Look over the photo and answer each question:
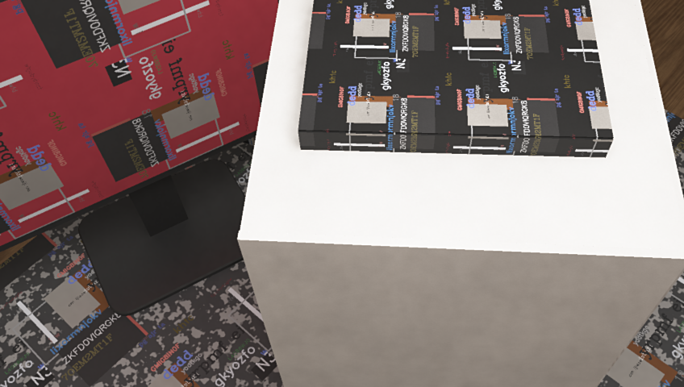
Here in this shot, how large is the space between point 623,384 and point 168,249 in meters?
0.586

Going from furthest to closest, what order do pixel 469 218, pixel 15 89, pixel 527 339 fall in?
pixel 15 89, pixel 527 339, pixel 469 218

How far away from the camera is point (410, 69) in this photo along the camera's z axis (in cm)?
45.3

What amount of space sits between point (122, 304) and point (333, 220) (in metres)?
0.592

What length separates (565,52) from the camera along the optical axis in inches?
17.95

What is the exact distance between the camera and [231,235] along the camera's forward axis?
0.976 m

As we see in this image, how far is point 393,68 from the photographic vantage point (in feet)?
1.489

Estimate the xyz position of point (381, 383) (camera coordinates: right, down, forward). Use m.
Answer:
(0.032, 0.153, 0.594)

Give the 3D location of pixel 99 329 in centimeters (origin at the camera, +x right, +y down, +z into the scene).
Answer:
(-30.3, 17.0, 92.0)

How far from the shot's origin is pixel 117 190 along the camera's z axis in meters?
0.863

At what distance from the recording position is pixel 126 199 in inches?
39.95

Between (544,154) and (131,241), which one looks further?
(131,241)

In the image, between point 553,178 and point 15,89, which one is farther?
point 15,89

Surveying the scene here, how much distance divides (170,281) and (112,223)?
127 mm

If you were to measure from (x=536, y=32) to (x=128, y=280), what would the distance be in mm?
658

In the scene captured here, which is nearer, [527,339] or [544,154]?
[544,154]

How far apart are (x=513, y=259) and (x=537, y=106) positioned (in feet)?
0.306

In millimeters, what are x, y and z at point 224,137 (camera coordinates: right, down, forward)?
(-142, -68, 890)

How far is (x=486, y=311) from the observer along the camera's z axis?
467mm

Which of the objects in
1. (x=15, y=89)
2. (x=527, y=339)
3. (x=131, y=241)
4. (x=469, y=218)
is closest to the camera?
(x=469, y=218)

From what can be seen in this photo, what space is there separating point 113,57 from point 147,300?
342 millimetres

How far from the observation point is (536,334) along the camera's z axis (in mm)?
492

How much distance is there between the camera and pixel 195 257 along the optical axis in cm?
96.0
